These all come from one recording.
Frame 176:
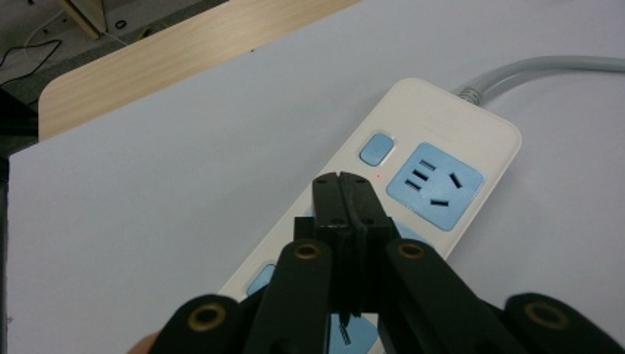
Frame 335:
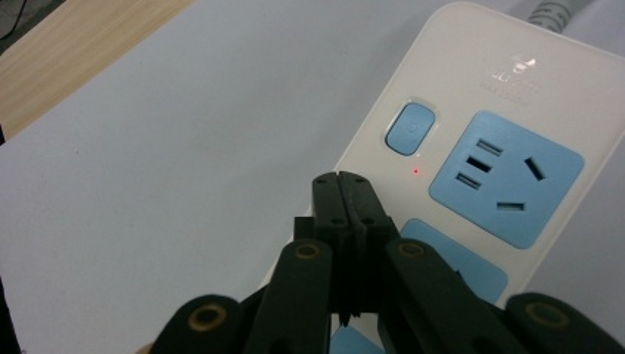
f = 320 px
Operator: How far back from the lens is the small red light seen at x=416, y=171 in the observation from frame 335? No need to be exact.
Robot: approx. 11 centimeters
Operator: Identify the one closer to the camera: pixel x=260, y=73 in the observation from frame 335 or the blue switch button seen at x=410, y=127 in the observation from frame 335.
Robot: the blue switch button seen at x=410, y=127 in the observation from frame 335
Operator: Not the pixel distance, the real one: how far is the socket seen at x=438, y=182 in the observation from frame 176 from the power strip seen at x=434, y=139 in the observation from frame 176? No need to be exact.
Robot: approx. 2 centimeters
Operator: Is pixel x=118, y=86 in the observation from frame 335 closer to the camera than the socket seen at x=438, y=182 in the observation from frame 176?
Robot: no
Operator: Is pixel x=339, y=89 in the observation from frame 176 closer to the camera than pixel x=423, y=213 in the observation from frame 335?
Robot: no
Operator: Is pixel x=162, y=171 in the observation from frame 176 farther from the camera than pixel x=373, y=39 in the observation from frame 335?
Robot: yes
